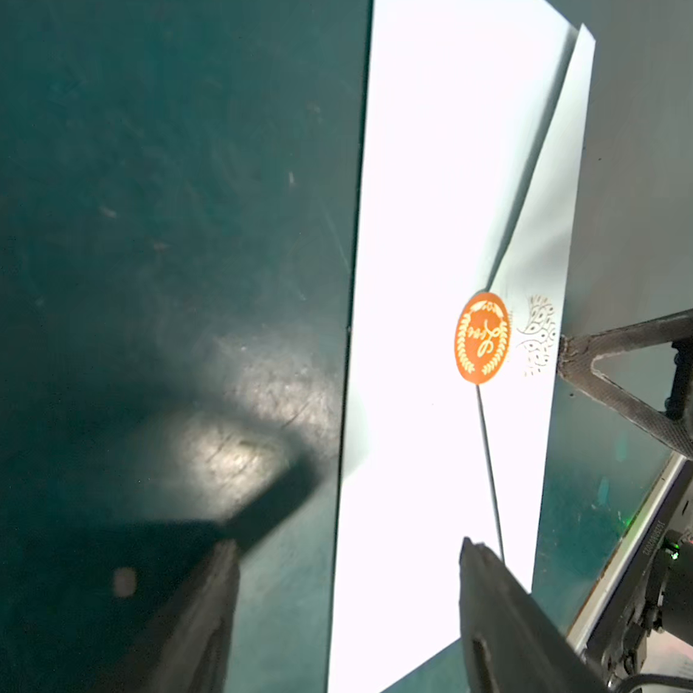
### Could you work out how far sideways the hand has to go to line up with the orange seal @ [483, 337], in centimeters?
It comes to 4.7 cm to the right.

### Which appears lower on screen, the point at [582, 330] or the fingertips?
In the photo, the fingertips appear lower than the point at [582, 330].

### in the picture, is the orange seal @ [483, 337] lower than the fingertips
No.

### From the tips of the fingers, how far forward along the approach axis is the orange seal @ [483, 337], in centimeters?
Around 6.8 cm to go.

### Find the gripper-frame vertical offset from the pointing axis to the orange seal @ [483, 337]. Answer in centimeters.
You'd move 2.1 cm up.

